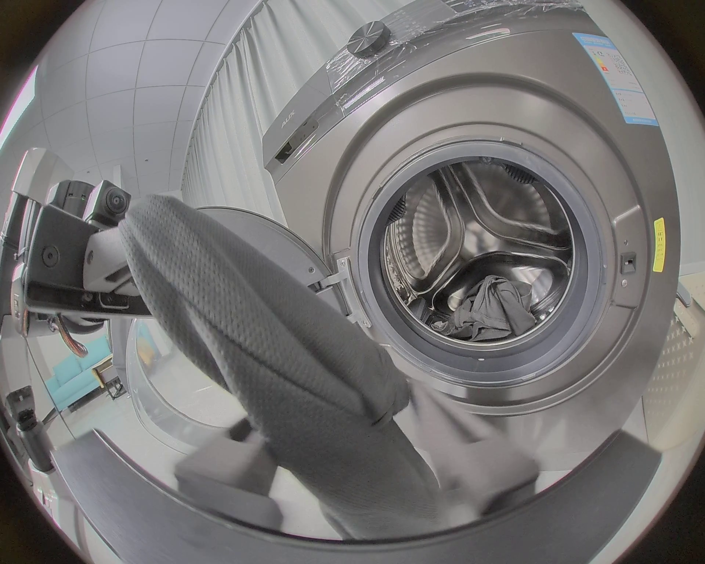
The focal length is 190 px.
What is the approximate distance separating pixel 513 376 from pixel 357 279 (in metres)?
0.283

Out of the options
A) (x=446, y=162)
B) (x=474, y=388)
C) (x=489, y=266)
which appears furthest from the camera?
(x=489, y=266)

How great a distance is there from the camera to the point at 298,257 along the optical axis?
0.287m

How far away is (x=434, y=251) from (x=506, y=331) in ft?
0.951

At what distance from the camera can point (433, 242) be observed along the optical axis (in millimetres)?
512

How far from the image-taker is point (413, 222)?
53.5 cm

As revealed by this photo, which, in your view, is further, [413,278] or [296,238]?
[413,278]

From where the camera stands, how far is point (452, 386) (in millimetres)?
272

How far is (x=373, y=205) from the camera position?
0.817 ft

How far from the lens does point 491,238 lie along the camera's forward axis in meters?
0.396

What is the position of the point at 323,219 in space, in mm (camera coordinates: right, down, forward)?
(-51, -106, 316)

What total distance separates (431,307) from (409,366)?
0.994ft

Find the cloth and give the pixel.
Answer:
(278, 353)

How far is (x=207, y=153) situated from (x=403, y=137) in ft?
8.893

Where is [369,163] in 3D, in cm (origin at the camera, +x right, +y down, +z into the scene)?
(2.2, -16.1, 23.4)

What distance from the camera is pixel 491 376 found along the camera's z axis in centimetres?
22.7

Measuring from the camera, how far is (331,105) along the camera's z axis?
21.2cm

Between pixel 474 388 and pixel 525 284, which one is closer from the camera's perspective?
pixel 474 388
